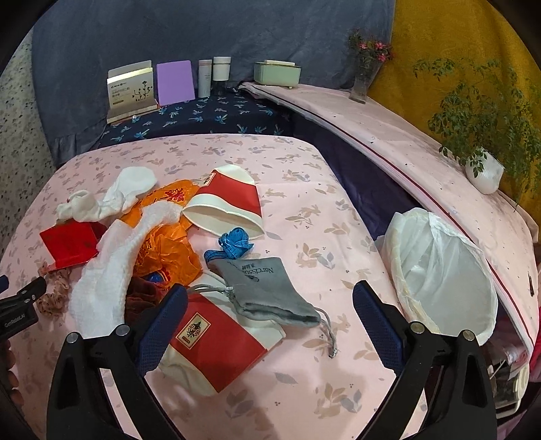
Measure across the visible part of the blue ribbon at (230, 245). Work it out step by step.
Real size ~ 5.1 cm
Endpoints: (205, 260), (248, 236)
Size in pixels = sqrt((248 - 205)**2 + (260 - 236)**2) = 49 px
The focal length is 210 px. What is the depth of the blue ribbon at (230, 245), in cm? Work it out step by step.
Distance = focal length * real size / size in pixels = 210 * 5.1 / 49 = 21.9 cm
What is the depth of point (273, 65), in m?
0.69
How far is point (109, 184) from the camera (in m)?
0.27
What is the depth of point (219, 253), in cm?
20.5
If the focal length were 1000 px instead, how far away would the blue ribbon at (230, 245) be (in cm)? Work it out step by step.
Distance = focal length * real size / size in pixels = 1000 * 5.1 / 49 = 104.1 cm
